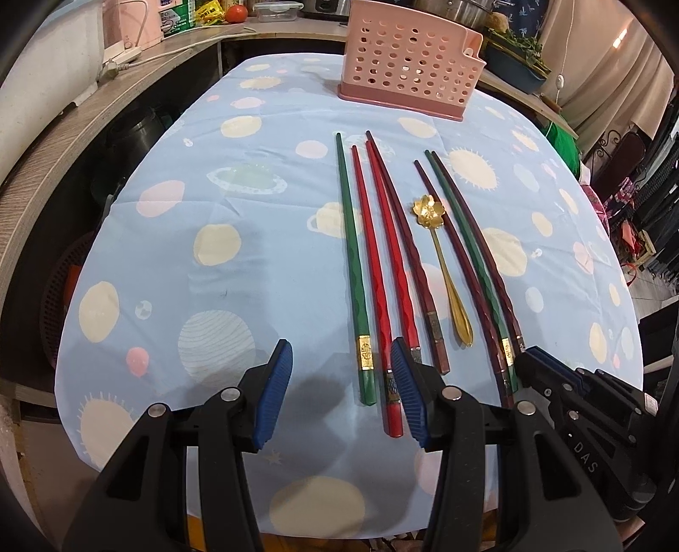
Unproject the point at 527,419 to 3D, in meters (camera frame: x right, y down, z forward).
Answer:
(0.059, 0.045, 0.057)

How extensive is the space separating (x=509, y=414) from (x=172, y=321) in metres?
0.18

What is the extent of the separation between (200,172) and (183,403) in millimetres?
186

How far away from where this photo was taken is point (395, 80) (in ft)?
0.85

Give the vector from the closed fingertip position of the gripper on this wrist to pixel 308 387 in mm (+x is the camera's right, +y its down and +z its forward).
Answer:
(-17, 26, 2)

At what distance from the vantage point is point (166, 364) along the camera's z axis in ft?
0.41

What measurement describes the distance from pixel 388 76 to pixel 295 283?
28.8cm

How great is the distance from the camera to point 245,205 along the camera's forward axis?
0.18 meters

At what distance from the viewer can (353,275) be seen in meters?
0.17

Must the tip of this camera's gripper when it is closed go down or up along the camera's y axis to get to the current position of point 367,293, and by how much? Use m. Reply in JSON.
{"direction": "up", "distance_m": 0.024}

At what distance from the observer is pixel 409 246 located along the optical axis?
18.1 centimetres

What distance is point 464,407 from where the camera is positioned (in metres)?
0.07

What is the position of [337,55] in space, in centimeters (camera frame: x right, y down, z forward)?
(-0.7, -46.4, 40.6)

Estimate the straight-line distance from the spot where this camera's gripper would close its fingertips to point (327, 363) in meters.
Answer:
0.02

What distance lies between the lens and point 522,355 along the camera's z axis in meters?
0.14

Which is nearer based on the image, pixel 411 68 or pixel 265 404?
pixel 265 404

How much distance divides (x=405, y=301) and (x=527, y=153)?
1.199 ft

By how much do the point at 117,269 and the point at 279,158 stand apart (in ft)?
0.55

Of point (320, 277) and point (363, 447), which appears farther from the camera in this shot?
point (320, 277)

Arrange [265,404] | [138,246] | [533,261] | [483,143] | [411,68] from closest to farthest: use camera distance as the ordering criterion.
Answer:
[265,404], [138,246], [533,261], [411,68], [483,143]

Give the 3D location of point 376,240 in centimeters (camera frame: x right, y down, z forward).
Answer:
(2.5, -2.4, 18.0)

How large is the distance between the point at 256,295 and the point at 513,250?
21.7cm

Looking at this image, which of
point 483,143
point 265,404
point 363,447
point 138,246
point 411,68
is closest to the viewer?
point 265,404

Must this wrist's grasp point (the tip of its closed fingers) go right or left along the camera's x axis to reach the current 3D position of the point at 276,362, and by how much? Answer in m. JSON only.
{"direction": "left", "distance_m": 0.025}

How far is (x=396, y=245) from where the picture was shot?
17.9 centimetres

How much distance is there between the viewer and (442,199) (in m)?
0.21

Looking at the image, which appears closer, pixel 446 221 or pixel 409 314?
pixel 409 314
